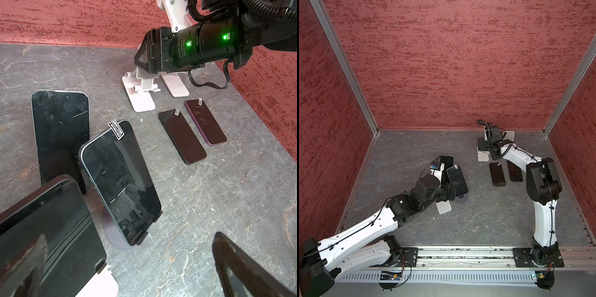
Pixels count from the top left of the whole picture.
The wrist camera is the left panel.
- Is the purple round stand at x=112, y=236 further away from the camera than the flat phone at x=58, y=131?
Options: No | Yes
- Yes
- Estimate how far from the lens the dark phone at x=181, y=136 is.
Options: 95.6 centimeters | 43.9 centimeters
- 43.9 centimeters
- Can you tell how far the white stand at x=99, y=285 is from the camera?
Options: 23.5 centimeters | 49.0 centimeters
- 23.5 centimeters
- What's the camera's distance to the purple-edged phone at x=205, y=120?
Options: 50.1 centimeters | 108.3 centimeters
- 50.1 centimeters
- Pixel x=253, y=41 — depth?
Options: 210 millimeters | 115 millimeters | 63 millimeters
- 210 millimeters
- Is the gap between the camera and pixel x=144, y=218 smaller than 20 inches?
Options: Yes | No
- Yes
